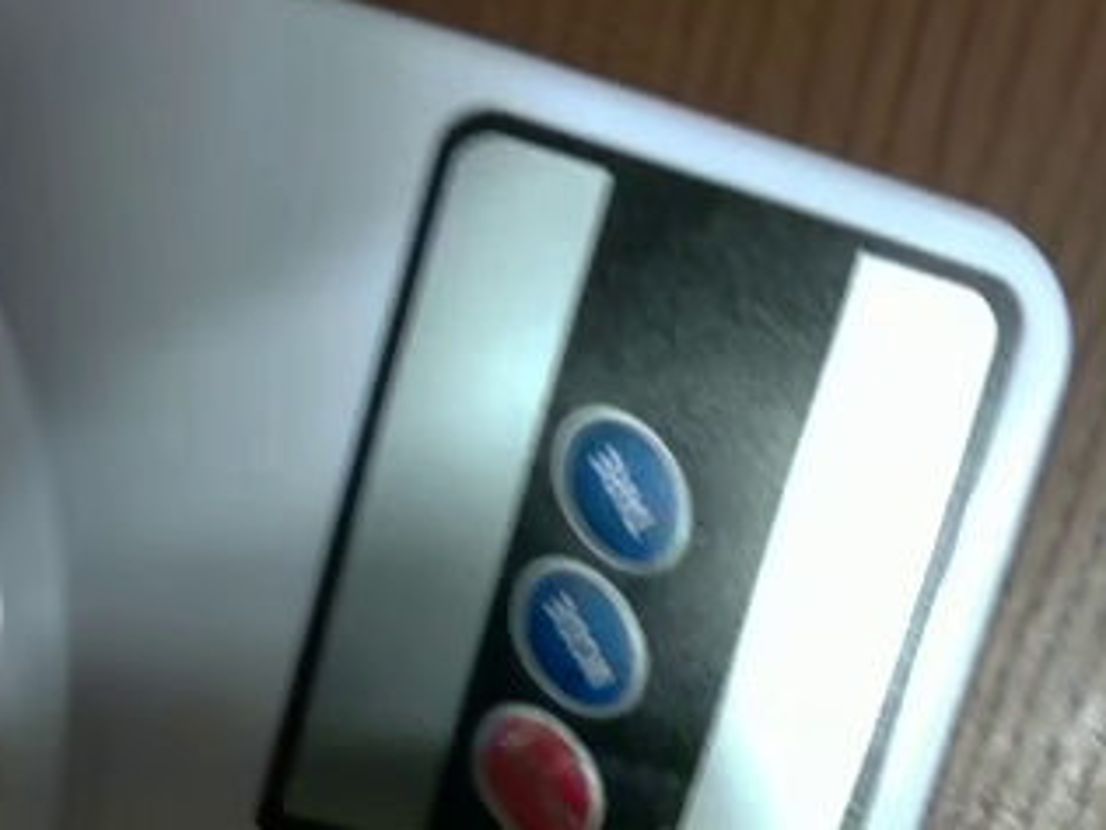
Measure the straight-line distance from the blue MODE button located at (575, 635) to the white scale located at (134, 285). I need it in inches.
=> roughly 2.0 inches
What does the blue MODE button located at (575, 635) measure across? I need it in inches.
=> Just about 0.5 inches.
